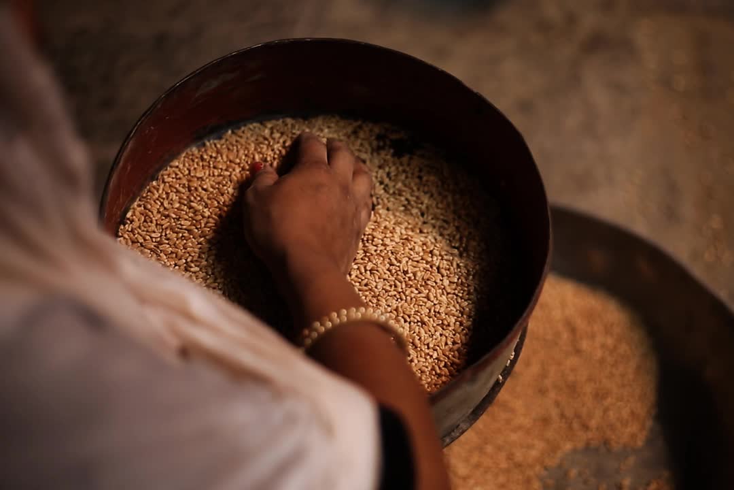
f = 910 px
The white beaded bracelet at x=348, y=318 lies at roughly 22 in from the camera.
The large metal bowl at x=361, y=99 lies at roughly 30 in from the camera.
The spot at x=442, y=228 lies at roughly 28 in from the camera.
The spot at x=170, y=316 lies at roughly 17 in from the camera.
